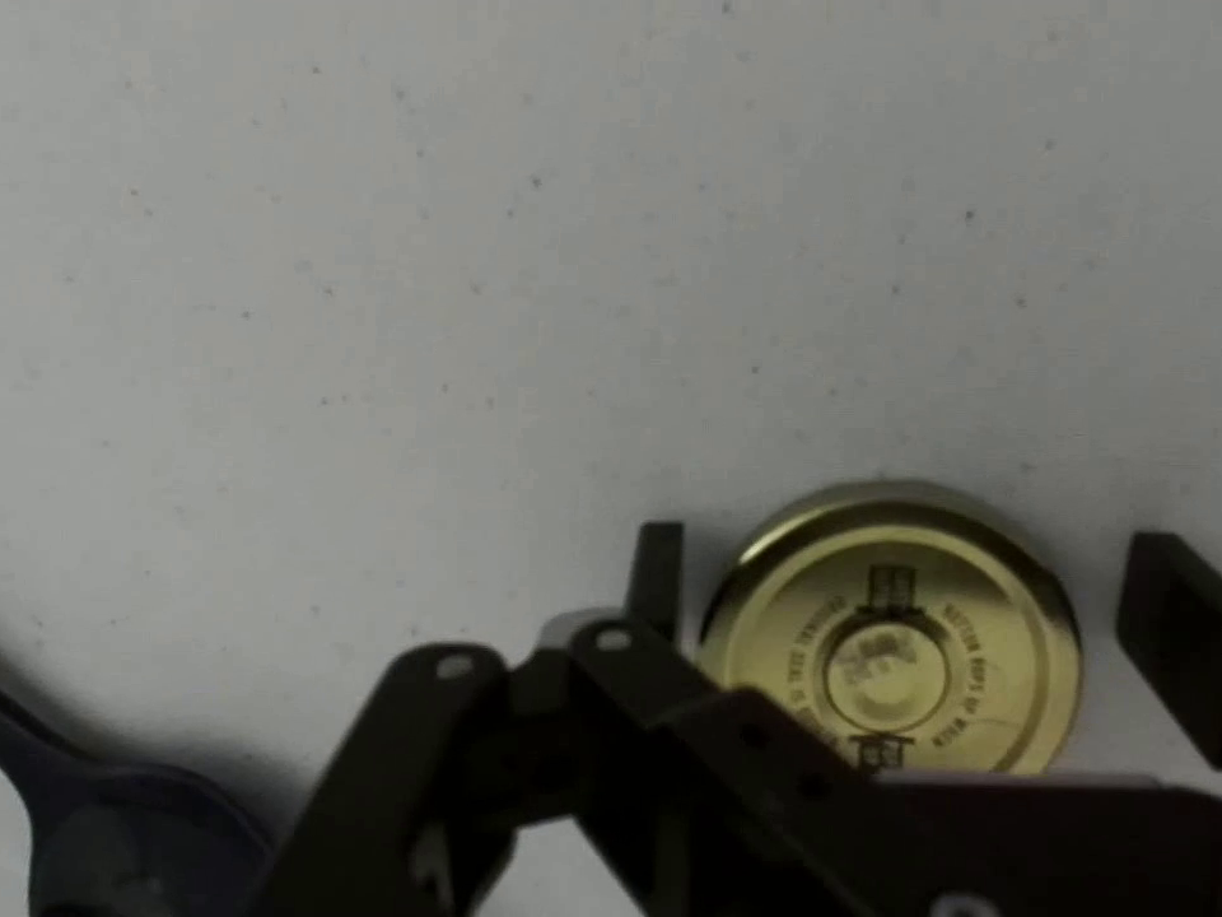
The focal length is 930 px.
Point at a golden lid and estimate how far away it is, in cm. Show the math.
Pixel: (891, 622)
Edge pixels: (752, 536), (1069, 723)
Size in the image = √((1069 − 752)² + (723 − 536)²) = 368 px
Physical size ≈ 6.4 cm
Distance from the camera = focal length × physical size ÷ size in the image = 930 × 6.4 ÷ 368 = 16.2 cm
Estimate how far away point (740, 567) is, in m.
0.161
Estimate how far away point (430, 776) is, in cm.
9.2
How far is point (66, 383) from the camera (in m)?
0.161
